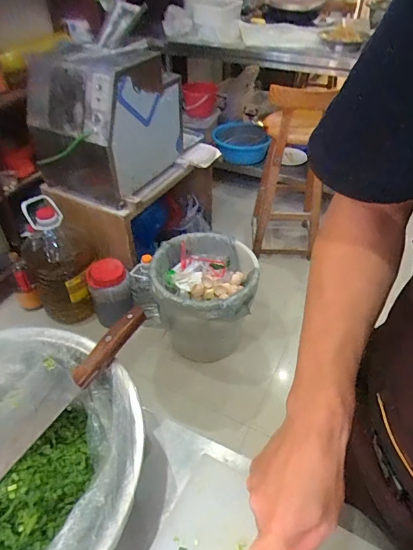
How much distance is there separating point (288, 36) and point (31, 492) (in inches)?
77.75

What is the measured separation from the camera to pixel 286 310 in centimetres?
157.6

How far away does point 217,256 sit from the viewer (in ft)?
4.623

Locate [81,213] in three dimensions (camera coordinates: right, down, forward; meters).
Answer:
(-0.435, -0.216, 1.368)

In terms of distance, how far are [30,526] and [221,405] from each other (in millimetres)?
939

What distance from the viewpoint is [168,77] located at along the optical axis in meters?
1.306

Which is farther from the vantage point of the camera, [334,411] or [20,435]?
[20,435]

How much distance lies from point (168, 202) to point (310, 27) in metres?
1.189

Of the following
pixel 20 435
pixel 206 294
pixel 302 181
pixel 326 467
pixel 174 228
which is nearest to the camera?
pixel 326 467

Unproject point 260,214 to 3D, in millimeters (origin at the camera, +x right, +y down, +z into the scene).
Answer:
(236, -264, 1711)

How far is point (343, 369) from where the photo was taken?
0.354 meters

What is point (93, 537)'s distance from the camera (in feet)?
1.203

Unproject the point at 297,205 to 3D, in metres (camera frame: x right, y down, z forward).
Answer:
(0.444, -0.341, 1.920)

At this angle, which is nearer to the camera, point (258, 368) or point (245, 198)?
point (258, 368)

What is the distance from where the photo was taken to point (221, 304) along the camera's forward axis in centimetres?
119.8

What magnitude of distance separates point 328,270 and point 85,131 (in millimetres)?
1032

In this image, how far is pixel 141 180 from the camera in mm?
1434

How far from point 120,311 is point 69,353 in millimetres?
973

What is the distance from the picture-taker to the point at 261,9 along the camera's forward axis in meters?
2.040

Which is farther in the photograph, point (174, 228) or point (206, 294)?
point (174, 228)

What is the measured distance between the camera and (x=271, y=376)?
136.9 centimetres

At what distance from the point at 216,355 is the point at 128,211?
62.4cm

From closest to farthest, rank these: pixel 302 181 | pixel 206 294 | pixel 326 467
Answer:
pixel 326 467
pixel 206 294
pixel 302 181
